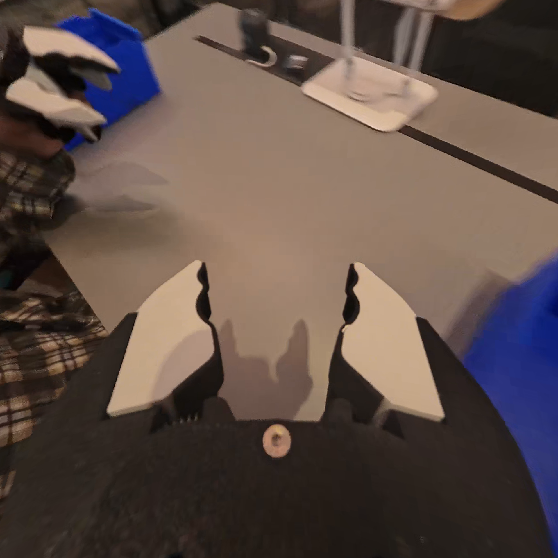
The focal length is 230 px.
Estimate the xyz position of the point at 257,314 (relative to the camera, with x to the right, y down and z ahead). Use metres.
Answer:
(-0.029, 0.048, 0.318)

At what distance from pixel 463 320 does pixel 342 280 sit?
154 millimetres

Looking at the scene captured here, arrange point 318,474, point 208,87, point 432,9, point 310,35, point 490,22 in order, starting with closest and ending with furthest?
point 318,474 → point 432,9 → point 208,87 → point 310,35 → point 490,22

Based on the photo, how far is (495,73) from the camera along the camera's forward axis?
89.5 cm

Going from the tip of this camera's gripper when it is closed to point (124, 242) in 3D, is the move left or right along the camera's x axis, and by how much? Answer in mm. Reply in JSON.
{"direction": "left", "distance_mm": 256}

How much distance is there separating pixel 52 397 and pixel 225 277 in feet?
0.810

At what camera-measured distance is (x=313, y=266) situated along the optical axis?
13.35 inches

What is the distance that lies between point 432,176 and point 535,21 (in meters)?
0.955

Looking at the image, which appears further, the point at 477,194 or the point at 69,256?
the point at 69,256

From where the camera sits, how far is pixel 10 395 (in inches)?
9.91

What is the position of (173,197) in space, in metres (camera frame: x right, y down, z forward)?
(-0.189, -0.146, 0.418)

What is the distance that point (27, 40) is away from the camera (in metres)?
0.237

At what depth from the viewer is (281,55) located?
1.853 feet

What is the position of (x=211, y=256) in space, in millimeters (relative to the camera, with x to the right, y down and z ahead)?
(-104, -34, 361)

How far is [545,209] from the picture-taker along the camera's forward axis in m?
0.341

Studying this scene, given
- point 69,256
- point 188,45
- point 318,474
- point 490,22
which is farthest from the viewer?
point 490,22

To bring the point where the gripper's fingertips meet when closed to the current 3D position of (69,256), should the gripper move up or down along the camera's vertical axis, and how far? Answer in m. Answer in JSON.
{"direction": "up", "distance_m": 0.027}

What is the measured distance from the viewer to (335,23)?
2044 millimetres

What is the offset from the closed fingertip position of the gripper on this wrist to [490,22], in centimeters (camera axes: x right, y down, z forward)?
(74.1, -88.8, 67.7)

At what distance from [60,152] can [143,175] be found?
119mm

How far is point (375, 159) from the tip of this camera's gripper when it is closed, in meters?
0.373

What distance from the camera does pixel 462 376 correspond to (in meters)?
0.067

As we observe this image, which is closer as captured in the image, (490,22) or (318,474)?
(318,474)

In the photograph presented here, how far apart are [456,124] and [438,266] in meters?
0.300

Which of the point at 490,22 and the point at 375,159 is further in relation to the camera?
the point at 490,22

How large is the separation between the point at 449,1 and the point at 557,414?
49.9 centimetres

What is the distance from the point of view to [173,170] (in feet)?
1.456
